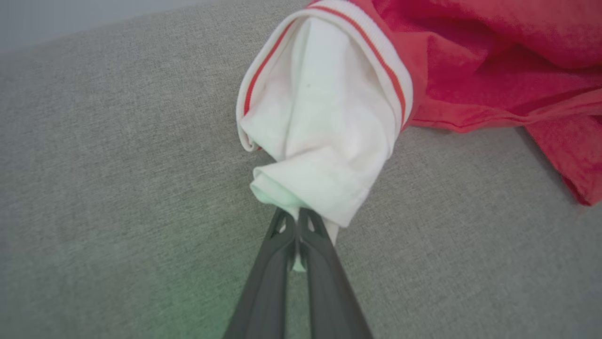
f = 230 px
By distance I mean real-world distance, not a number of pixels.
How much is the distance from the point at (x=46, y=197) to the point at (x=479, y=271)?
254 millimeters.
How much is the distance from the point at (x=528, y=189) to the point at (x=116, y=303)?
262 millimeters.
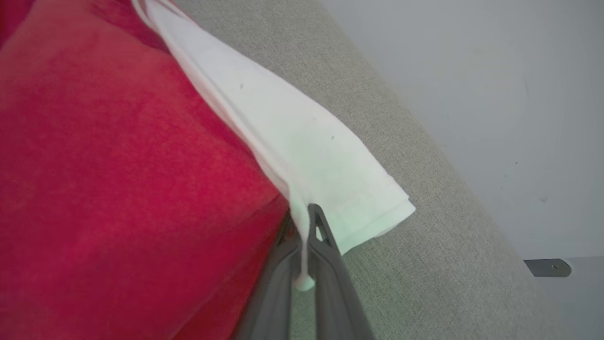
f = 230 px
How much is the distance from the point at (x=541, y=115) to the point at (x=169, y=76)?
407 millimeters.
How much is the distance from the point at (x=275, y=42) to the point at (x=433, y=89)?
272 millimeters.
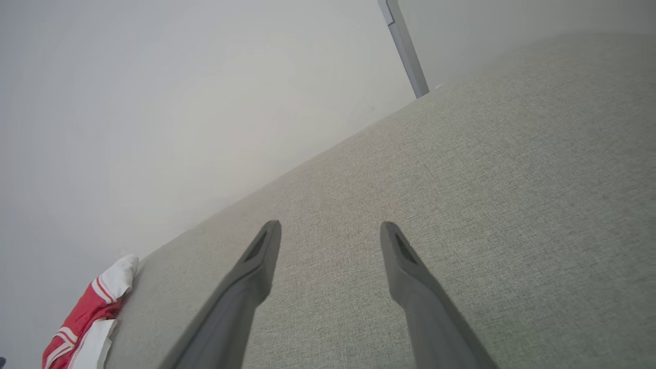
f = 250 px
How much is the distance from the point at (x=432, y=104) to the point at (x=320, y=107)?
315 millimeters.
How much is the distance from the point at (x=303, y=307) to the point at (x=112, y=18)?
700 millimeters.
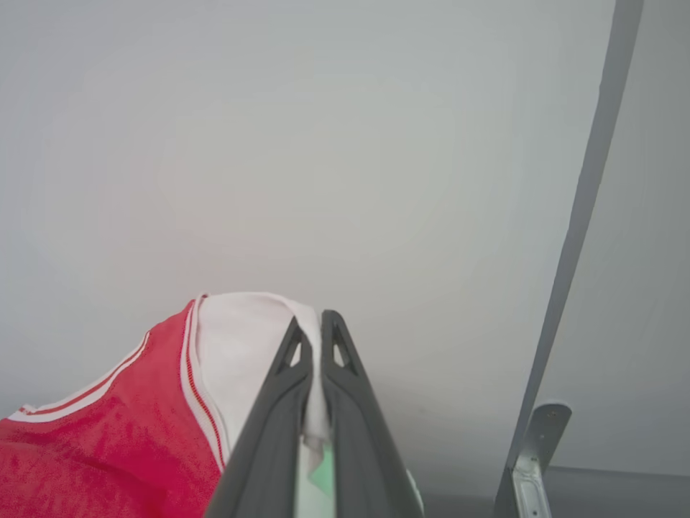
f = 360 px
How much is the distance from the point at (x=347, y=258) to the point at (x=380, y=347)?
108 millimeters.
How much is the distance from the point at (x=294, y=242) to the point at (x=351, y=244)?
54 millimeters.
